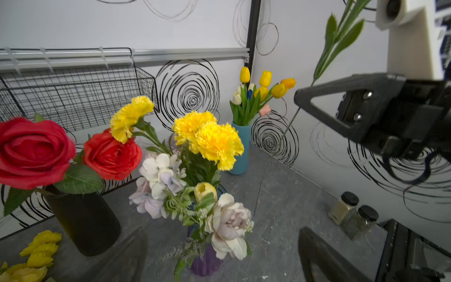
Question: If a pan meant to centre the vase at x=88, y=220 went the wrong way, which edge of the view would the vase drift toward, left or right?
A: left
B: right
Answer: A: left

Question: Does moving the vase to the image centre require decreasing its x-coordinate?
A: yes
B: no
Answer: B: no

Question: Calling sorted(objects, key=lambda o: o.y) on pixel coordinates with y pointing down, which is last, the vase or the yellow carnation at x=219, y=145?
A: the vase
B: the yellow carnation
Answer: A: the vase

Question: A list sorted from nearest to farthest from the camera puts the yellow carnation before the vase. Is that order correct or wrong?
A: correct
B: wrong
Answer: A: correct

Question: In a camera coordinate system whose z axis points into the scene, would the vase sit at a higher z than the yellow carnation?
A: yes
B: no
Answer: A: yes

